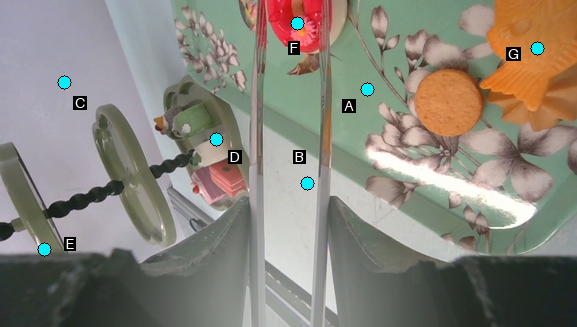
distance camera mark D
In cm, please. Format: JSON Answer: {"estimate_cm": 43.6}
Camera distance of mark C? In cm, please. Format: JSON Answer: {"estimate_cm": 68.4}
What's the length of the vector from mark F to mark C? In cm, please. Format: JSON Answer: {"estimate_cm": 72.4}
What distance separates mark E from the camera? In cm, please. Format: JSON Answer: {"estimate_cm": 31.6}
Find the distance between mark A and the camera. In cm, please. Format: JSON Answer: {"estimate_cm": 23.4}
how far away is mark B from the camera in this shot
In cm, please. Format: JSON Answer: {"estimate_cm": 35.5}
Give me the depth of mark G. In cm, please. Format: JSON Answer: {"estimate_cm": 13.2}
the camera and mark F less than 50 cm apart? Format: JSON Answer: {"estimate": true}
